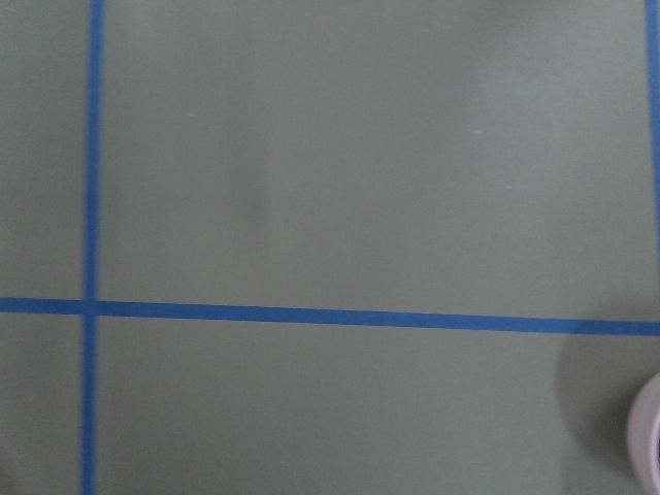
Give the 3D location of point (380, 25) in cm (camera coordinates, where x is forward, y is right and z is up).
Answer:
(36.5, 3.8, 17.1)

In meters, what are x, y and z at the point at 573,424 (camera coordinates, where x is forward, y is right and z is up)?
(0.341, 0.174, -0.125)

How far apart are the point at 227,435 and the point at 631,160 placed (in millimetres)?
359

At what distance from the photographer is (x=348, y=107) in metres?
0.36

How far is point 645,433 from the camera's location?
0.34 meters

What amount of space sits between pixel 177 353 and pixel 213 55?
22.8cm

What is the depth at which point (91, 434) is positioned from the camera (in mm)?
351

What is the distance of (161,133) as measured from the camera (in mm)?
365

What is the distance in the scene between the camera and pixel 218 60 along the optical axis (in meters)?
0.37

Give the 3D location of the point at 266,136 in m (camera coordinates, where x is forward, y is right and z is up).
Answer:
(0.363, -0.048, 0.086)

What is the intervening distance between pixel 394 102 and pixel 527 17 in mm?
121

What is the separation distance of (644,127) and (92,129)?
1.367ft

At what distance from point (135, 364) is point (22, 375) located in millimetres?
87

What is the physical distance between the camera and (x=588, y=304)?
13.64 inches

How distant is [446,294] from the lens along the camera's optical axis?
0.35 meters

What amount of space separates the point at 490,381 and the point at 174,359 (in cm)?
23.1

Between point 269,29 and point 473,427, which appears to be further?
point 269,29

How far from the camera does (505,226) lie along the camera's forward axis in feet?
1.16

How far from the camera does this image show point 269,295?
355 millimetres
